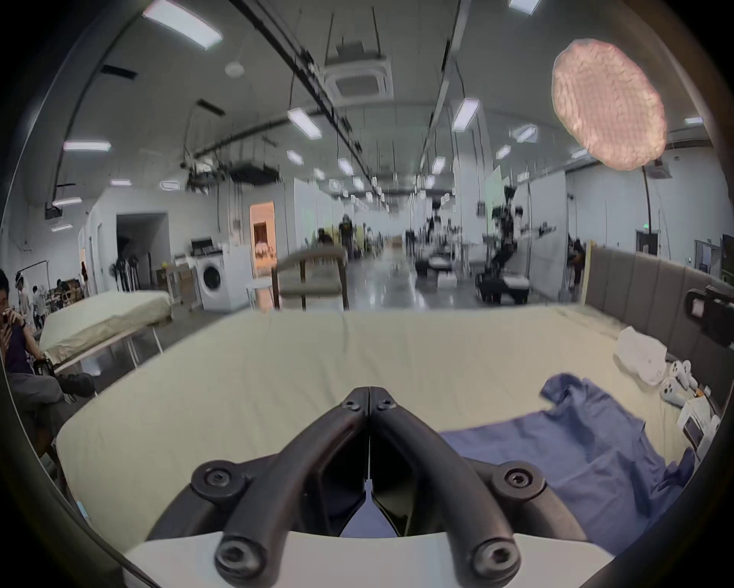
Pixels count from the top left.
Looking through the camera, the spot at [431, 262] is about three hundred ninety centimetres away.
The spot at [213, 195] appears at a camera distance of six hundred two centimetres.
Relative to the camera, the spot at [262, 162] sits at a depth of five hundred fifty-four centimetres.
